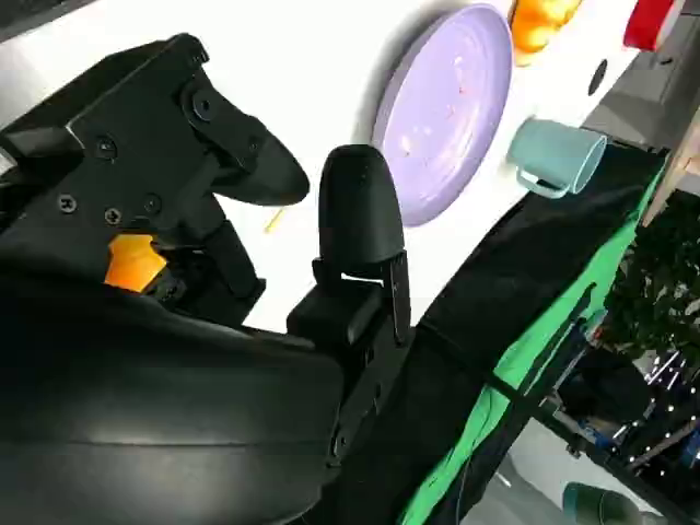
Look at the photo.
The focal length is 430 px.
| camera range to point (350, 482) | 0.809 meters |
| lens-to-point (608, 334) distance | 3.459 meters |
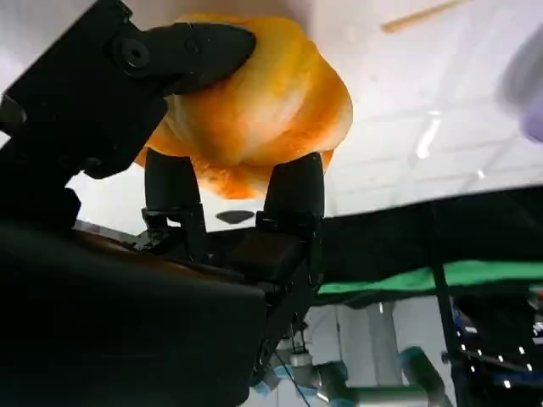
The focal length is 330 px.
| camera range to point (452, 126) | 0.275 meters |
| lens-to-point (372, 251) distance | 0.764 meters |
